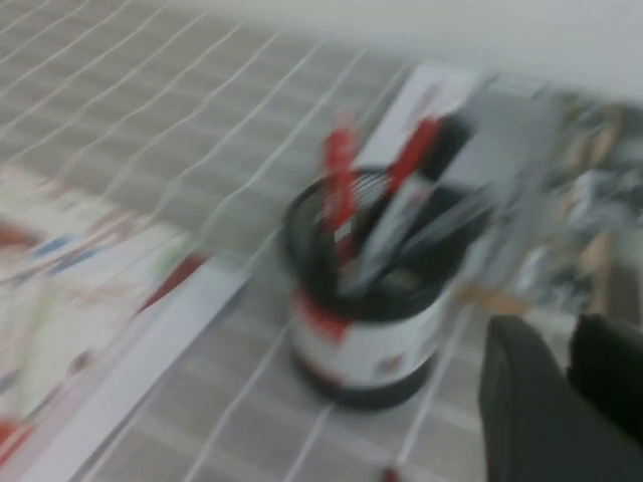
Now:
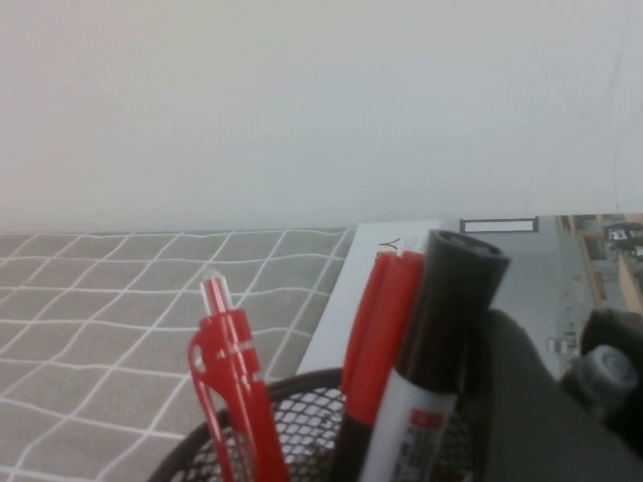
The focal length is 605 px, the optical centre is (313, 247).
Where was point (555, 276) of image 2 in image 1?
[533, 135]
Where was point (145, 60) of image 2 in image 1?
out of view
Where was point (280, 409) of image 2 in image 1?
[356, 180]
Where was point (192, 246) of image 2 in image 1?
[285, 50]
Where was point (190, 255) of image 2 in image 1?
[283, 58]
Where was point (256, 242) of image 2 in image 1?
[334, 59]
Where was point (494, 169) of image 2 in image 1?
[525, 43]
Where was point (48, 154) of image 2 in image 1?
out of view
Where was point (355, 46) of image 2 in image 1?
out of view
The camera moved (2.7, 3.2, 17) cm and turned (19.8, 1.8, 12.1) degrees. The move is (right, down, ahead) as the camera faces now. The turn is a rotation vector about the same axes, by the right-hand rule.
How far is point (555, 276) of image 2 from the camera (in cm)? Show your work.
Same point in image 1: (533, 135)
Lens distortion: small
With the camera's turn undone = (533, 135) rotated by (-19.8, -1.8, -12.1) degrees = (503, 304)
Shift in x = 503 - 555 = -52 px
Pixels from centre = 503 - 313 = 190 px
Depth = (focal length * move right - pixels from centre * move ahead) / shift = (605 * 2.7 - 190 * 17) / (-52) = (1633.5 - 3230) / (-52) = -1596.5 / (-52) = 30.7 cm
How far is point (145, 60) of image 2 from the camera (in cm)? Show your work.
Same point in image 1: out of view, so can't triangulate
Depth by eye: about 43.5 cm
